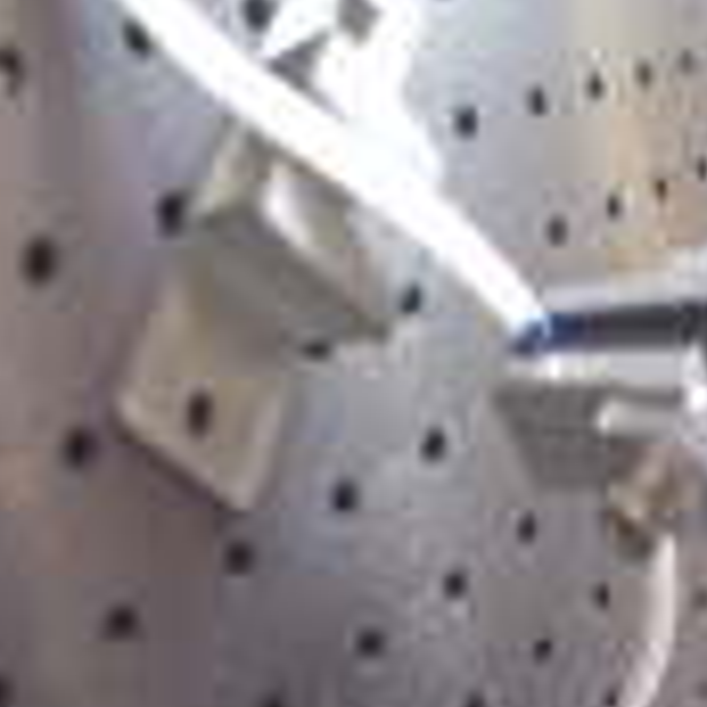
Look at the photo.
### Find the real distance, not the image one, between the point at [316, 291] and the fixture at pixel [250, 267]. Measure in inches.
Around 0.5 in.

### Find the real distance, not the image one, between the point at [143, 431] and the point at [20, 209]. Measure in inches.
Around 1.3 in.

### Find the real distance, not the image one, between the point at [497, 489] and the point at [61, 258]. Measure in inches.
Around 4.1 in.

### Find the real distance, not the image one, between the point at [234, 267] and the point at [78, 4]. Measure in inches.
Around 1.7 in.

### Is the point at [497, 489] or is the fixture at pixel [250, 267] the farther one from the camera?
The point at [497, 489].

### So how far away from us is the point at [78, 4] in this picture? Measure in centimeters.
Around 13.5 cm.

